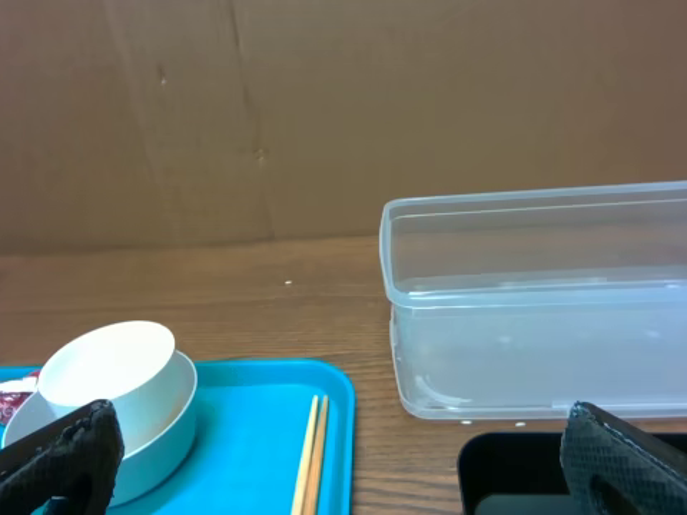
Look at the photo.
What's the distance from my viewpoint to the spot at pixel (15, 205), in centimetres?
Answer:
66.0
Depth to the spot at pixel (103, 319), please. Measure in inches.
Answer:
19.9
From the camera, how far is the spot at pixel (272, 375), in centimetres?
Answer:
38.1
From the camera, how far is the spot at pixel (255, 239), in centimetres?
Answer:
66.0
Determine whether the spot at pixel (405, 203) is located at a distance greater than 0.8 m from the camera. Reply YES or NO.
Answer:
NO
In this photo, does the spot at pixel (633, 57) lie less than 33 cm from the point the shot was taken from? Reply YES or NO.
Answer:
NO
